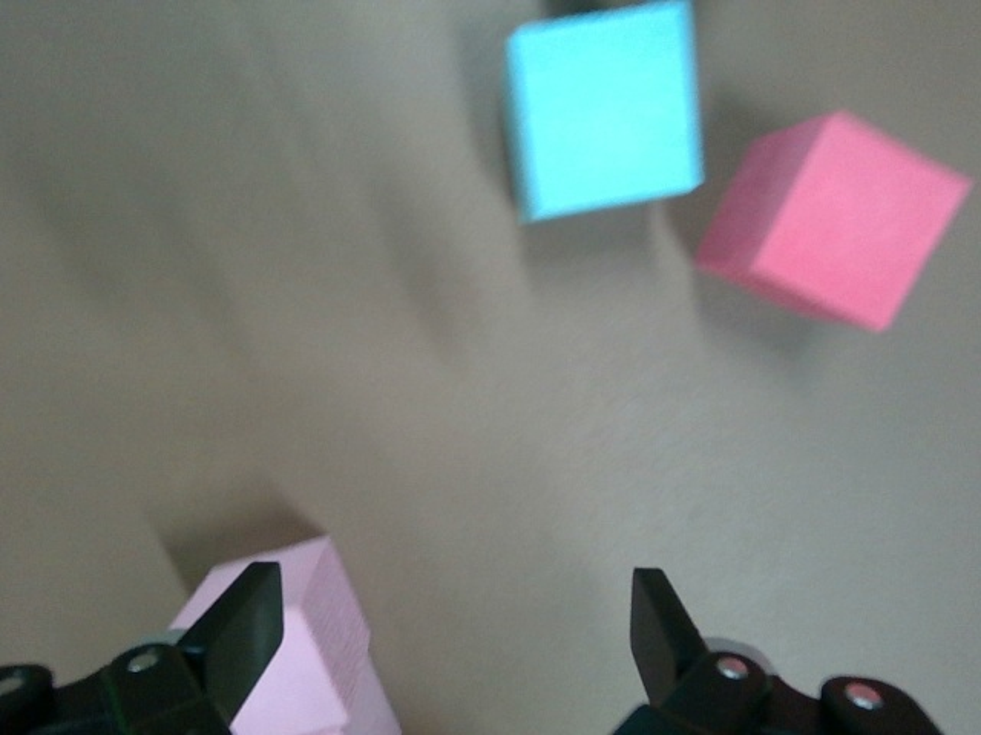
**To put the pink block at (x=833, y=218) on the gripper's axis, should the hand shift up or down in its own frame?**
Up

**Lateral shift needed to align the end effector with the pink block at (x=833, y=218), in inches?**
Right 5.2 inches

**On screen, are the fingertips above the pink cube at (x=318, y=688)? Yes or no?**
Yes

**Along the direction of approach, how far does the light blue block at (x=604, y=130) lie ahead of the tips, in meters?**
0.052 meters

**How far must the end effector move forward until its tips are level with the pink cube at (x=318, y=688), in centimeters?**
7.5 centimeters

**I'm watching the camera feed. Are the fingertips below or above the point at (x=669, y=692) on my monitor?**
Above

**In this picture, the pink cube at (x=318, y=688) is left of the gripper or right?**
Left

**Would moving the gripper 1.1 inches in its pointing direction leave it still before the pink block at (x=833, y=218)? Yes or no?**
Yes

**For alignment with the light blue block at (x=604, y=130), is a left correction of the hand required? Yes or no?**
No

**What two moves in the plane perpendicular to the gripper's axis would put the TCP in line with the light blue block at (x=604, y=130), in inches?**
Right 1.9 inches, up 5.6 inches

